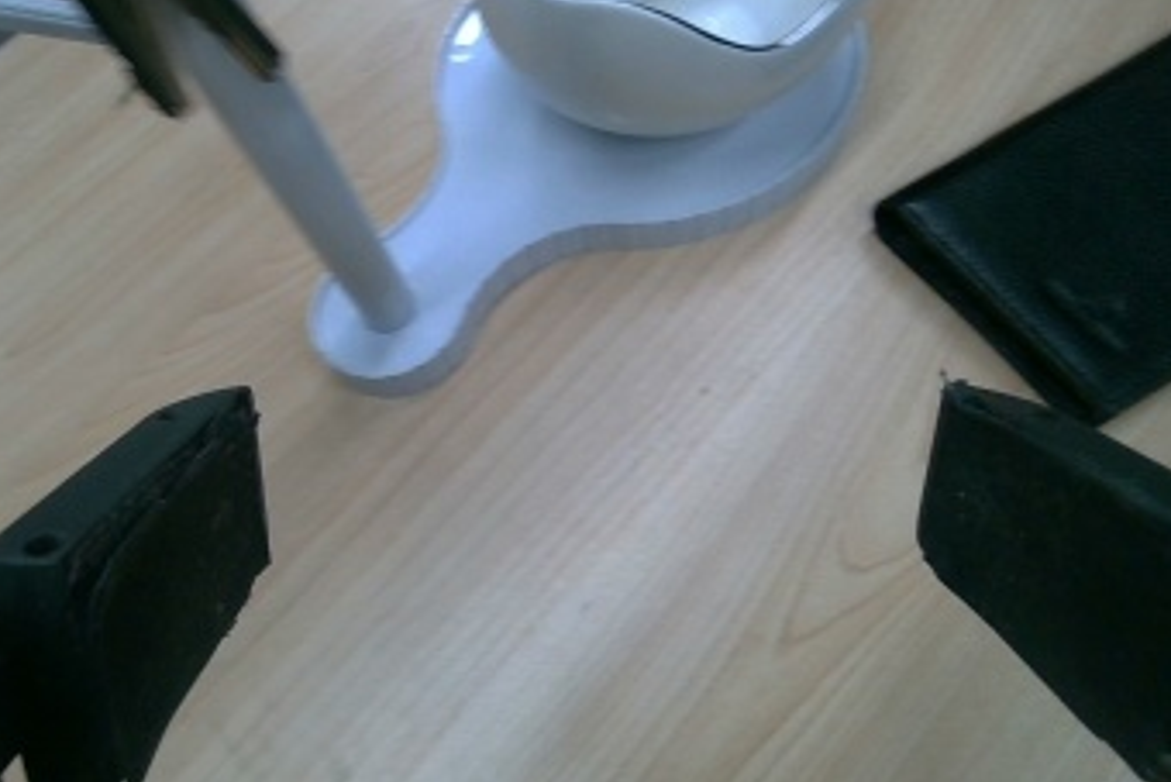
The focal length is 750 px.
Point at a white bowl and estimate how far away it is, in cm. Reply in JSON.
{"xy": [652, 46], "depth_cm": 20.9}
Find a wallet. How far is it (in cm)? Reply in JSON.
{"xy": [1069, 232], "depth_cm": 23.1}
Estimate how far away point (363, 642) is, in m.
0.231
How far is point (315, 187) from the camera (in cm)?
19.9
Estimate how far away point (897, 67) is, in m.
0.289
